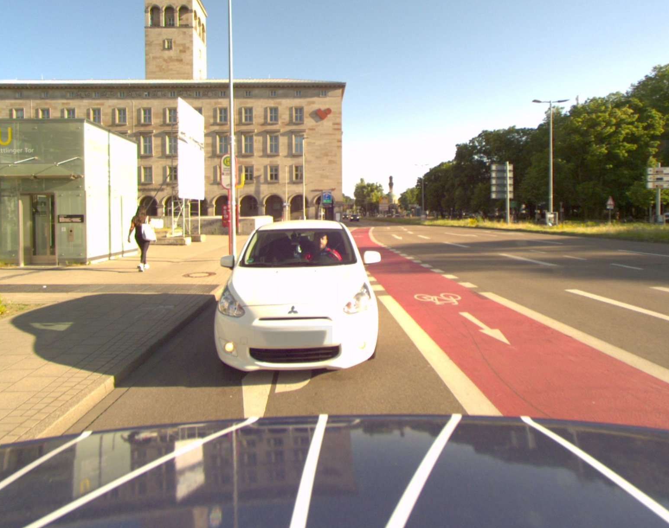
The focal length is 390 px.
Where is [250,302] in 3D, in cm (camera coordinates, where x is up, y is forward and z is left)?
(-36, 387, 82)

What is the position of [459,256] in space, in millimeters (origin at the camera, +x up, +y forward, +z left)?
(320, 14131, -4389)

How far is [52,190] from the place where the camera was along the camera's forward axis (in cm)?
1091

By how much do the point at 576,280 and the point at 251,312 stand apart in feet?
27.3

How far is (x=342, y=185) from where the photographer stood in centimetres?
5521

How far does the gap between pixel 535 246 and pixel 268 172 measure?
43504 millimetres

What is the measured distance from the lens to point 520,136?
75038 mm

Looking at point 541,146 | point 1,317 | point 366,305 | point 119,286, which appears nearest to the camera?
point 366,305

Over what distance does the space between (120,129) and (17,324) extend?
56.7 m

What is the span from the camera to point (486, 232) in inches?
1079

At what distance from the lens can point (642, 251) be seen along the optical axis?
13.9 metres

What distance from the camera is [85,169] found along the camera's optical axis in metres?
11.0

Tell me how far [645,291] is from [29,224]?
51.0 ft

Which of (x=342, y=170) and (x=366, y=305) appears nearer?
(x=366, y=305)

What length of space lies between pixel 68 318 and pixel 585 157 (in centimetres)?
6815

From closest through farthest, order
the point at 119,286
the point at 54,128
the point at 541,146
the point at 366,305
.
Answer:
the point at 366,305 < the point at 119,286 < the point at 54,128 < the point at 541,146

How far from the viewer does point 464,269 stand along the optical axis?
11191 millimetres

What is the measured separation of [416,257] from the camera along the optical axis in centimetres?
1421

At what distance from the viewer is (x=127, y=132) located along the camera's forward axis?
5286cm

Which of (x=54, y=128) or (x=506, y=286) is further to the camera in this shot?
(x=54, y=128)

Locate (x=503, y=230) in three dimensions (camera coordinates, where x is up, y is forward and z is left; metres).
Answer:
(2.47, 28.20, -11.95)

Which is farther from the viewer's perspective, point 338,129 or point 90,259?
point 338,129

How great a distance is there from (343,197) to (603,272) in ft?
153
